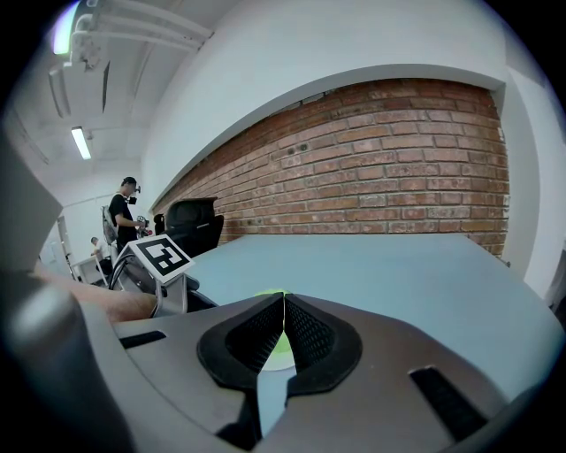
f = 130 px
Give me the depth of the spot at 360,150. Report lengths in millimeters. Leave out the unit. 465
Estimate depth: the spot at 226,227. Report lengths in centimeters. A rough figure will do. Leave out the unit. 103
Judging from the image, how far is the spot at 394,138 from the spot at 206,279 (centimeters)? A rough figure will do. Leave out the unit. 87
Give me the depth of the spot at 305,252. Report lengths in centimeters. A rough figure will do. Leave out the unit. 48
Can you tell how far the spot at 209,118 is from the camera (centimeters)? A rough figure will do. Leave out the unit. 67
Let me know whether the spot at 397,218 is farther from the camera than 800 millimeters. No.
